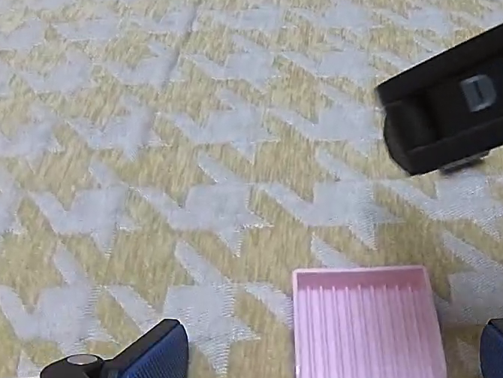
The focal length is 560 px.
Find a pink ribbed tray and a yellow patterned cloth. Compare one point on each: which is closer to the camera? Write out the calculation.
Pink ribbed tray: at (368, 331), depth ≈ 16.4 cm
Yellow patterned cloth: at (121, 142), depth ≈ 21.9 cm
Comparison: 16.4 < 21.9
Answer: pink ribbed tray
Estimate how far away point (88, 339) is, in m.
0.159
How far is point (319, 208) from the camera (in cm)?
20.2
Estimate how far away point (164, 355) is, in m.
0.127
